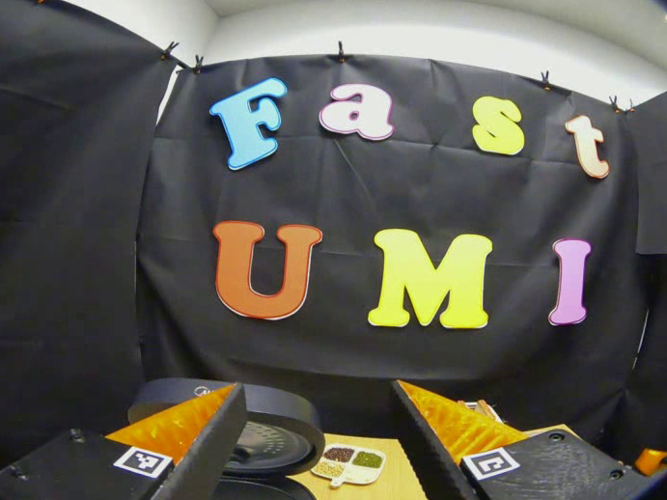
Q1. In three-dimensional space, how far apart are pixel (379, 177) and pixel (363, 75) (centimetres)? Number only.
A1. 41

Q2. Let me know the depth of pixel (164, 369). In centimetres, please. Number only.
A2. 80

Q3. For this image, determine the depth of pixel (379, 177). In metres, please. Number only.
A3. 0.82

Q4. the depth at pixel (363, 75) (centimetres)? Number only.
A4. 84

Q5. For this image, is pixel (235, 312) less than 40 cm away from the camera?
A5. no

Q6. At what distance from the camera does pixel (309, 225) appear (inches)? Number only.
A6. 33

